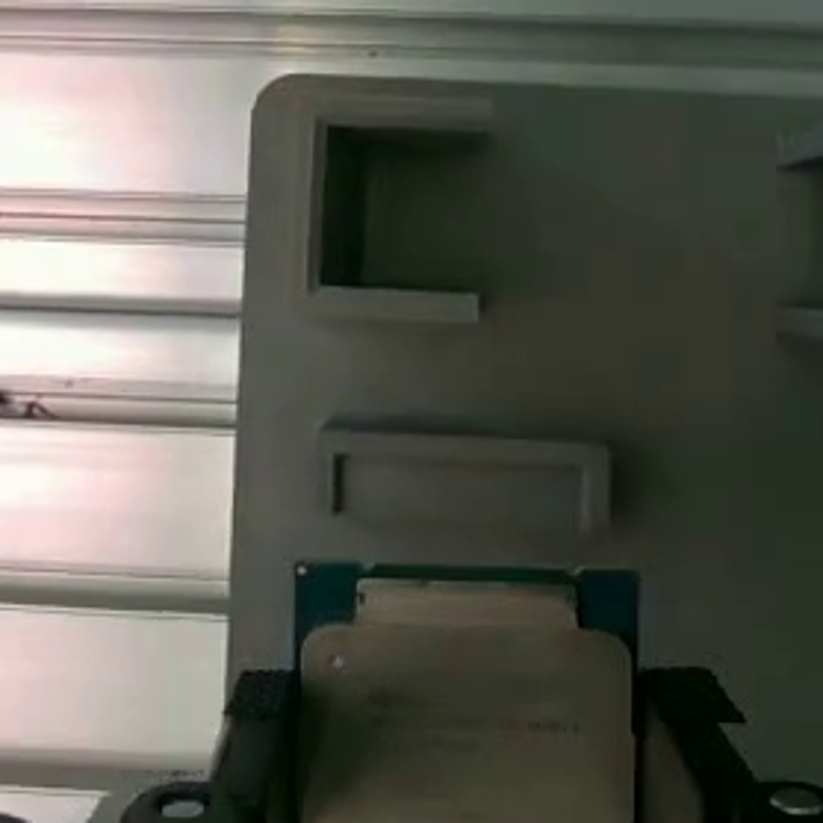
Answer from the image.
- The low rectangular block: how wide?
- 1.8 cm
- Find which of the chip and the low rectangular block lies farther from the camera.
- the low rectangular block
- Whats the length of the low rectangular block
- 5.5 cm
